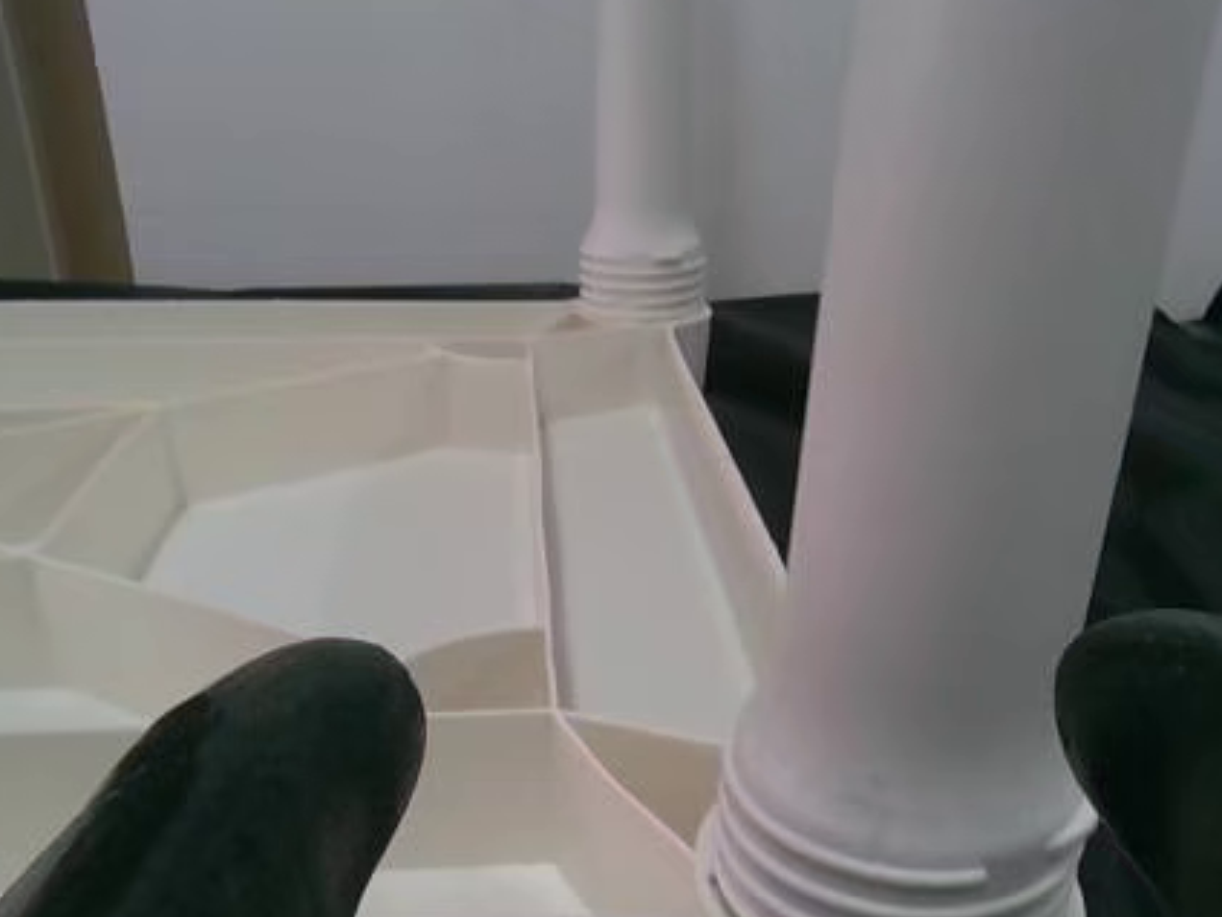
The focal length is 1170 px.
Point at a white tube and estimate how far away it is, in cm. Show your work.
Pixel: (900, 826)
Edges: (812, 397), (1119, 448)
Apparent size = √((1119 − 812)² + (448 − 397)²) = 311 px
Real size ≈ 3.4 cm
Depth = focal length × real size / apparent size = 1170 × 3.4 / 311 = 12.8 cm
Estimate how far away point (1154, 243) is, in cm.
11.9
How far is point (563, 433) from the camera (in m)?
0.35
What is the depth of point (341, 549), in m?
0.29
